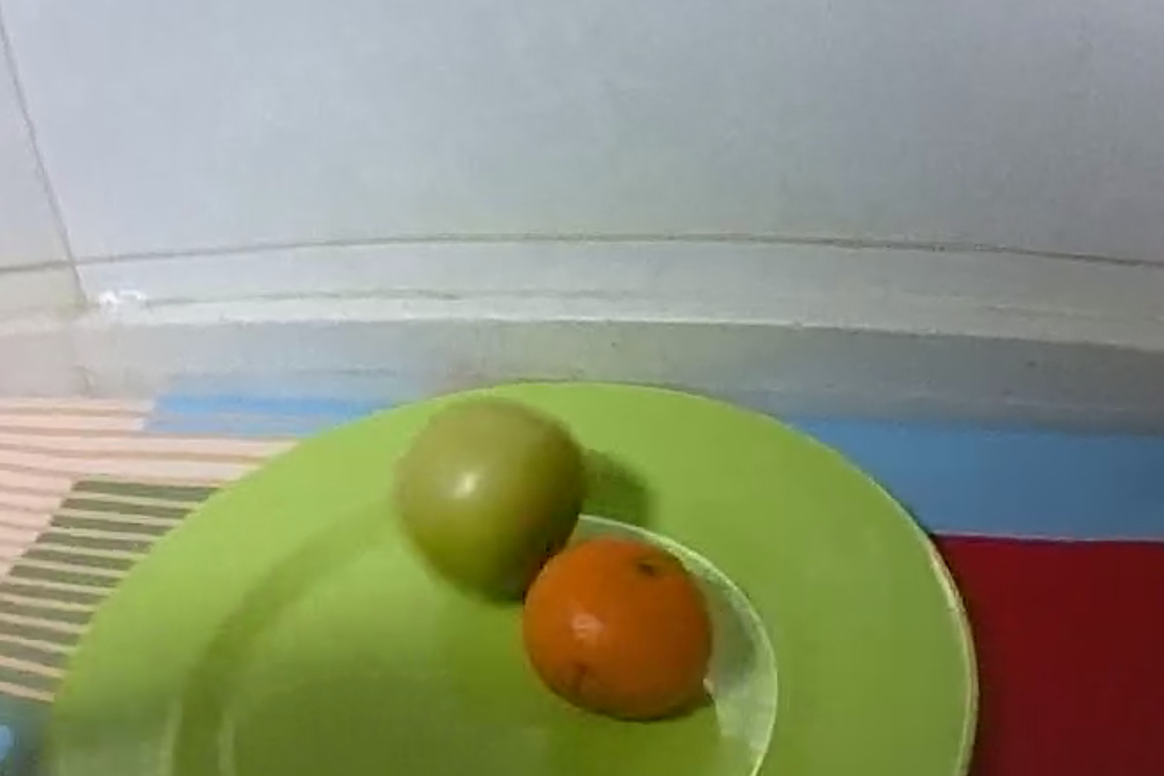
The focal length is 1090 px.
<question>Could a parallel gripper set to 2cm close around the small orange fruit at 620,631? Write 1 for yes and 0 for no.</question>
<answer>0</answer>
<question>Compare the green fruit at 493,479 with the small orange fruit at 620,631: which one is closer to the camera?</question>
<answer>small orange fruit</answer>
